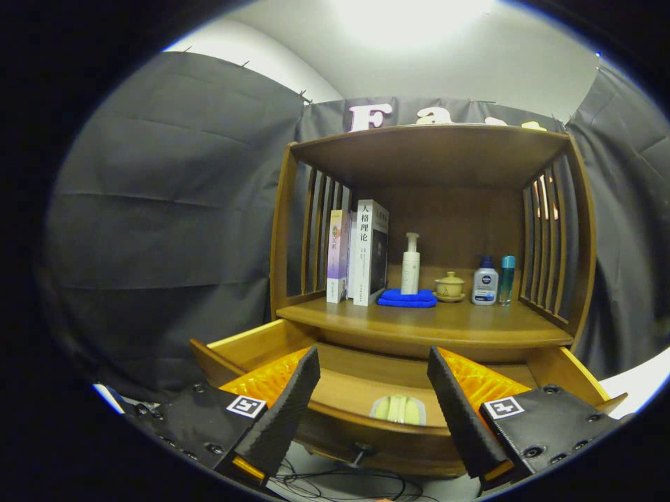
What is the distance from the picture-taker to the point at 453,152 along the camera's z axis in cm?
37.8

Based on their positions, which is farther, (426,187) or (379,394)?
(426,187)

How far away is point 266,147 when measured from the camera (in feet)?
3.691

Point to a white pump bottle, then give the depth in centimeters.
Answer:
[410, 264], 54.2 centimeters

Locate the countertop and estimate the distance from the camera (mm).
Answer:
[431,321], 364 mm

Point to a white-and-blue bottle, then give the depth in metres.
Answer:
(485, 282), 0.453 metres

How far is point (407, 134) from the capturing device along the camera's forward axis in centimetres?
35.0

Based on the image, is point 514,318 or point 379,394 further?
point 514,318

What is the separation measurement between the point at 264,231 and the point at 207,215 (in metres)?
0.290

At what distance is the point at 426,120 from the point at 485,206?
104.7cm

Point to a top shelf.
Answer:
(431, 150)

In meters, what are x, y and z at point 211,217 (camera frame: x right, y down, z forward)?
(-0.543, -0.168, 0.878)

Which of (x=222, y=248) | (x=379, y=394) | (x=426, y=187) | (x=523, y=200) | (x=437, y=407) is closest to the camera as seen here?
(x=437, y=407)

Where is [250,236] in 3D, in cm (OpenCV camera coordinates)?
(-38.9, -8.0, 100.2)

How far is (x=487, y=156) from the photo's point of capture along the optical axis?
353mm

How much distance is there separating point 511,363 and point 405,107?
1683 mm

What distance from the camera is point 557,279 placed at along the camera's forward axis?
0.887ft

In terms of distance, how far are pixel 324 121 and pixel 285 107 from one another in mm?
304

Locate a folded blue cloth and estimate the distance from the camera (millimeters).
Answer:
(407,299), 484 millimeters

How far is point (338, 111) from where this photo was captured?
128.3 cm

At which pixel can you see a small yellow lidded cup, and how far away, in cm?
[451,285], 49.5 cm

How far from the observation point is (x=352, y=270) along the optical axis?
1.783ft

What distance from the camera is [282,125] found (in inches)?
47.40
